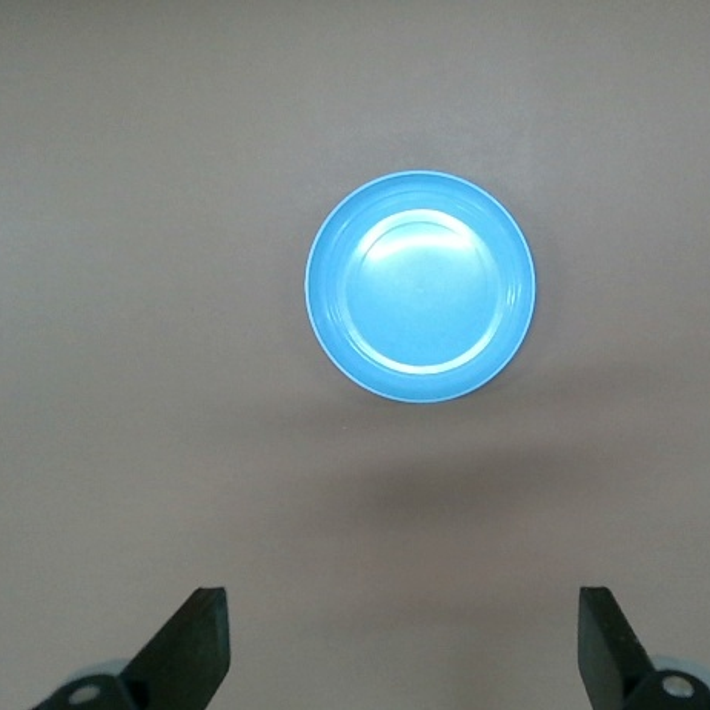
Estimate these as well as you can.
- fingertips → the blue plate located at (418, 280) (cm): 39.3
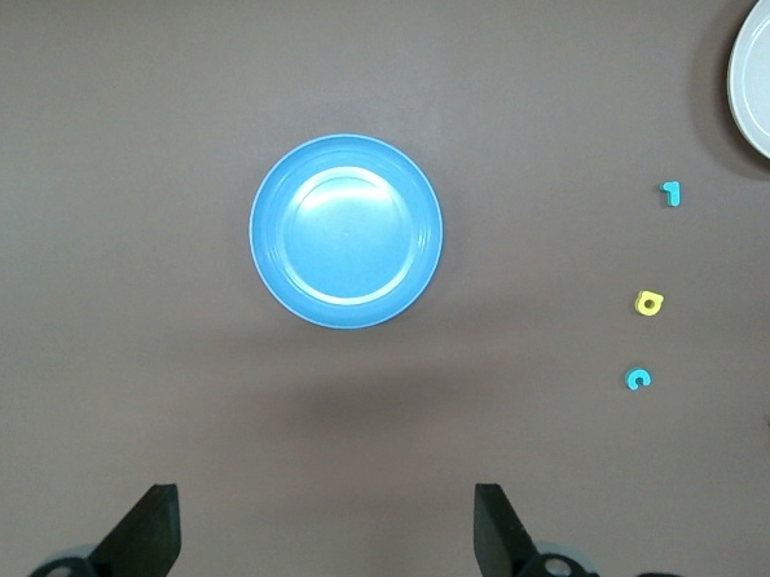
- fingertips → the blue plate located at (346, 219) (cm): 39.7
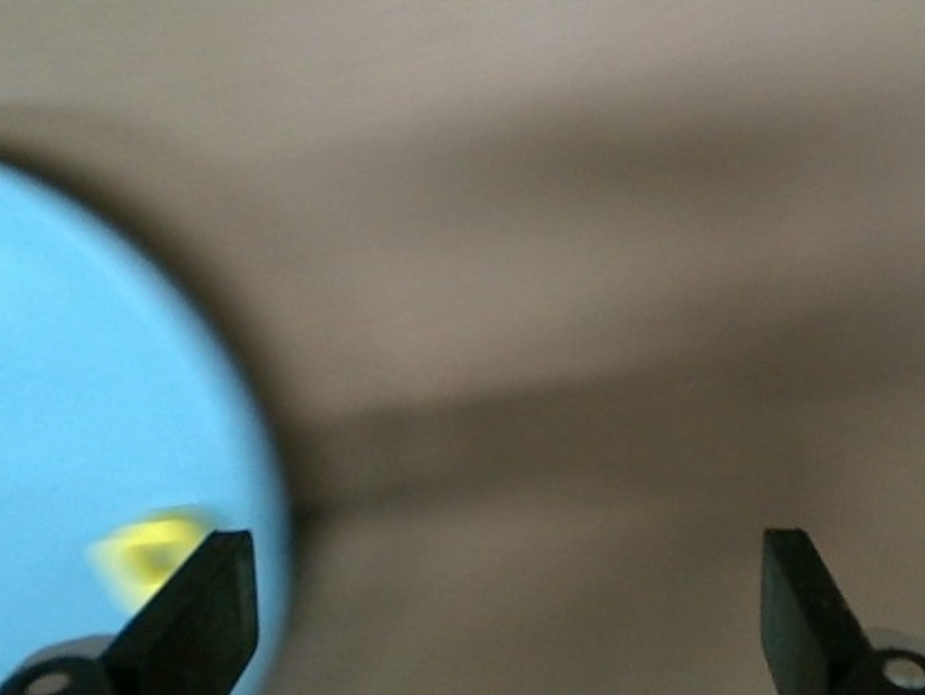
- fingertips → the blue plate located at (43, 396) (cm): 14.3
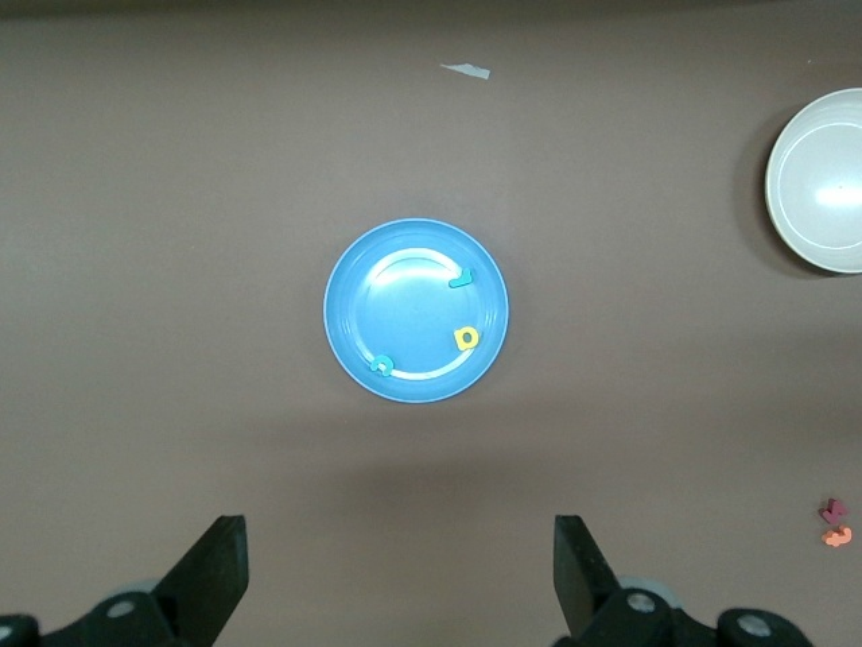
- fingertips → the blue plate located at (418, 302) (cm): 42.4
